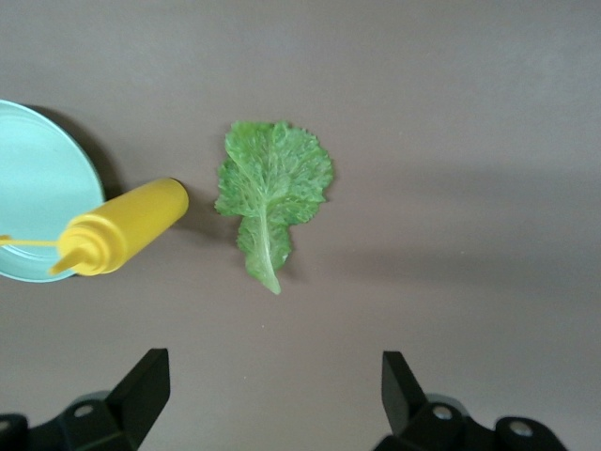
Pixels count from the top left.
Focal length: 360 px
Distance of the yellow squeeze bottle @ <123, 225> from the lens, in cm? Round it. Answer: 27 cm.
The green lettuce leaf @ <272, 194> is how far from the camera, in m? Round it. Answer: 0.36 m.
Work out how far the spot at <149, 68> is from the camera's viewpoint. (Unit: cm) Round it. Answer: 35 cm.
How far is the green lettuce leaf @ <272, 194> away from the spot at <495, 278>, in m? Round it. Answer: 0.26 m.
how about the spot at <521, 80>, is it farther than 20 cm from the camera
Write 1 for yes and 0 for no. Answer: 1
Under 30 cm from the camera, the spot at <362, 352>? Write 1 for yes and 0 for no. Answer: 0
